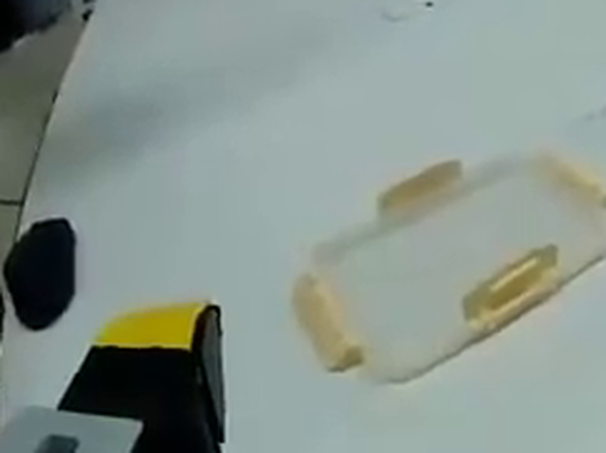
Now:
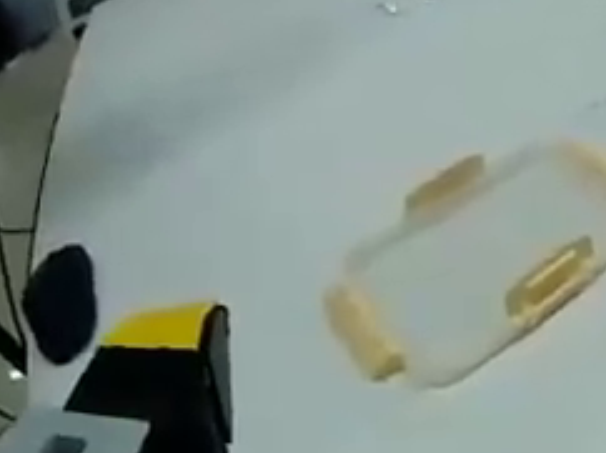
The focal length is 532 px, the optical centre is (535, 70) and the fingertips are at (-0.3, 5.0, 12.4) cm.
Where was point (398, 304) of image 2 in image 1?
[365, 300]
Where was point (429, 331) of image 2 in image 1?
[393, 328]
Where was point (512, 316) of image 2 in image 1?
[469, 319]
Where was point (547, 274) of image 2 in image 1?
[508, 280]
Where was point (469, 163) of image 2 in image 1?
[446, 168]
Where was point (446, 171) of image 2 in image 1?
[423, 173]
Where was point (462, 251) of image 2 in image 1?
[431, 252]
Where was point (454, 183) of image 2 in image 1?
[430, 186]
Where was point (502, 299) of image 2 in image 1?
[459, 301]
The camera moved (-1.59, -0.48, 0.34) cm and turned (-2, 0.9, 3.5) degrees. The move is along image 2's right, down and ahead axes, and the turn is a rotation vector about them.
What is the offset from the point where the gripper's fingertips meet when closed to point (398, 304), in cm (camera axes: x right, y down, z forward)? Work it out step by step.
Same point in image 1: (365, 300)
Lens distortion: too large to triangulate
Depth ≈ 27.0 cm
Right of the camera ≈ -7.7 cm
Down from the camera ≈ 13.1 cm
Offset = (right, down, depth) − fingertips = (-7.7, 13.1, 27.0) − (-0.3, 5.0, 12.4) = (-7.4, 8.1, 14.6) cm
Between the fingers? no
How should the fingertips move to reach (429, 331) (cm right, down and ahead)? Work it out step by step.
Same point in image 1: (393, 328)
Lens distortion: too large to triangulate
Depth ≈ 25.5 cm
Right of the camera ≈ -5.6 cm
Down from the camera ≈ 13.9 cm
Offset = (right, down, depth) − fingertips = (-5.6, 13.9, 25.5) − (-0.3, 5.0, 12.4) = (-5.3, 8.9, 13.1) cm
Between the fingers? no
